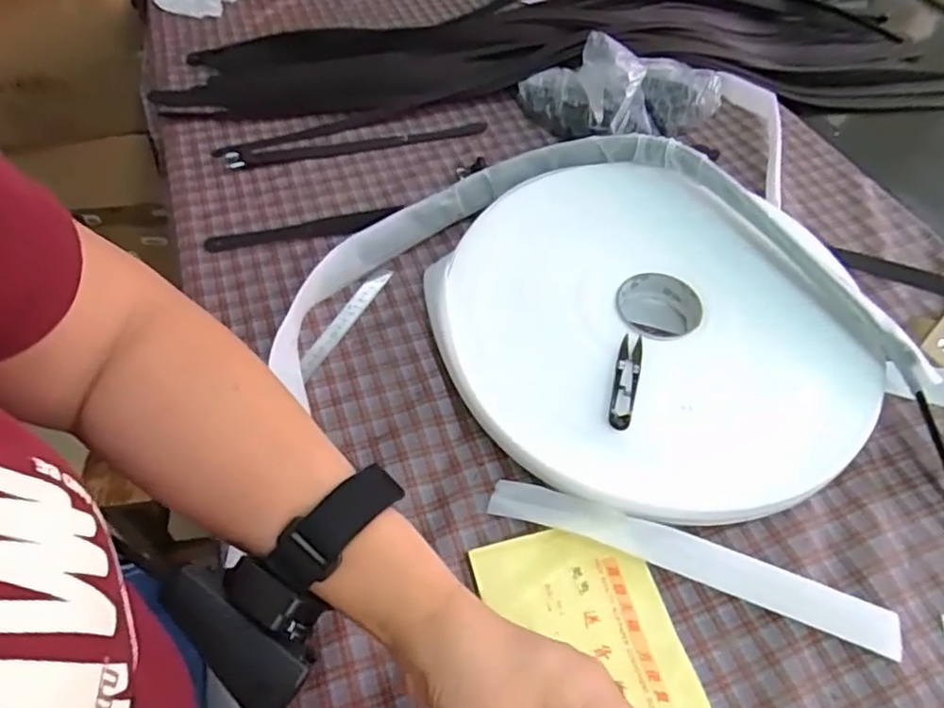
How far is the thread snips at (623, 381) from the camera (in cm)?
53.7
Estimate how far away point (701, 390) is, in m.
0.56
